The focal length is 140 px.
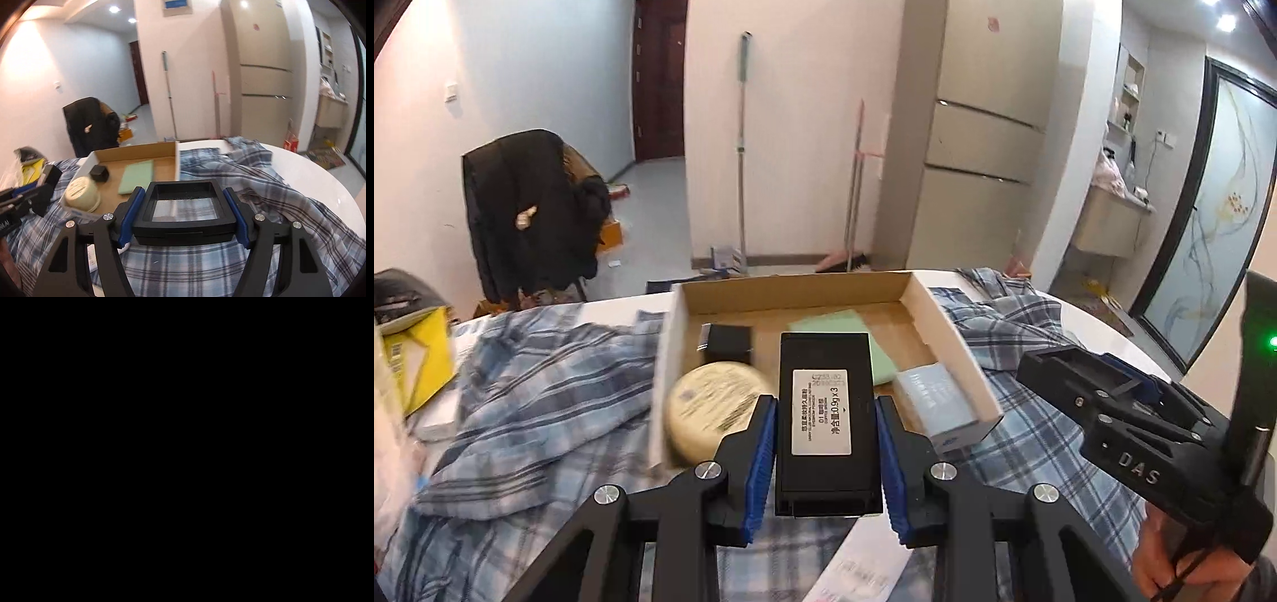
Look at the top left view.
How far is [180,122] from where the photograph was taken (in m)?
1.653

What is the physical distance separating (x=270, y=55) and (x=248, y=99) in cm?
45.2

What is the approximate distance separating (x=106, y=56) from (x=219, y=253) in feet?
11.498

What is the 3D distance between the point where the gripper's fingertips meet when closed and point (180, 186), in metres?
0.011

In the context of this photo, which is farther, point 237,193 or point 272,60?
point 272,60

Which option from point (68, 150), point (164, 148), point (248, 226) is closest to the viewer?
point (248, 226)

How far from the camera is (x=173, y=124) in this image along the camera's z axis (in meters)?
1.678

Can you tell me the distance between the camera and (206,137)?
172.5cm

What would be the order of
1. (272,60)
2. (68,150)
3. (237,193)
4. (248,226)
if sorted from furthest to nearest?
(68,150), (272,60), (237,193), (248,226)

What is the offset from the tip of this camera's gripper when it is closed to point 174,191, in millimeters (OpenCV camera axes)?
(-9, 2, 7)

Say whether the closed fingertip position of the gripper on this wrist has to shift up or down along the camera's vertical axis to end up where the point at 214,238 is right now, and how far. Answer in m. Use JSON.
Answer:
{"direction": "down", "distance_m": 0.020}

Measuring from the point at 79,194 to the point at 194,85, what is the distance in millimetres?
1485

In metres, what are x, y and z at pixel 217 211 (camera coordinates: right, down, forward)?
(0.025, 0.043, 0.094)

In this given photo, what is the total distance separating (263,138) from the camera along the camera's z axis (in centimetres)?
117.2

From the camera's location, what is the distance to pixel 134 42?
3039 mm

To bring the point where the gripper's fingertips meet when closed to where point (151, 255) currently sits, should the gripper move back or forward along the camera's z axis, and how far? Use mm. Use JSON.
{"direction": "forward", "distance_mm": 23}

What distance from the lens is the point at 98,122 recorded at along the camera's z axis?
122.0 cm

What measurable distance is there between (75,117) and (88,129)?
20.4 cm

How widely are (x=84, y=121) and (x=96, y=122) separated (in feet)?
0.476

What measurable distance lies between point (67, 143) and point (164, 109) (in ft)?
4.795

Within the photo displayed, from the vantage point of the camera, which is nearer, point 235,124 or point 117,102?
point 235,124

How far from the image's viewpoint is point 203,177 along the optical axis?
26.2 cm

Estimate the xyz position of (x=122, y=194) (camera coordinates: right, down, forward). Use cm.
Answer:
(-11.7, 8.2, 25.0)

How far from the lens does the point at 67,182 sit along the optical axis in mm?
277

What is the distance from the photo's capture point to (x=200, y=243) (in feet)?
0.266

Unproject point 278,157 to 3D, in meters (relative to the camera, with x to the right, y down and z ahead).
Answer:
(0.237, 0.013, 0.290)

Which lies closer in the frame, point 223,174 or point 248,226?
point 248,226
